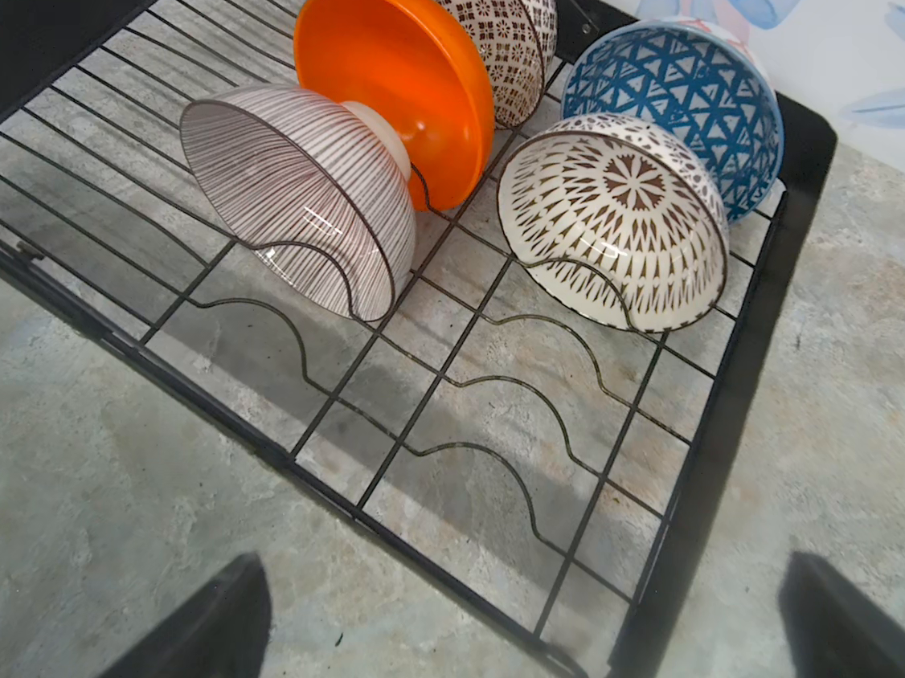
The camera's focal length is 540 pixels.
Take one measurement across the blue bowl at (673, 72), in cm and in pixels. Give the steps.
Actual size ~ 10.6 cm
Edges: (594, 43), (781, 160)
Size in the image = sqrt((781 - 594)**2 + (160 - 43)**2) = 221 px
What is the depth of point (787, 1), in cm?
34.1
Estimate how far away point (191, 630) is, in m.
0.070
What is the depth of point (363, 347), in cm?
28.7
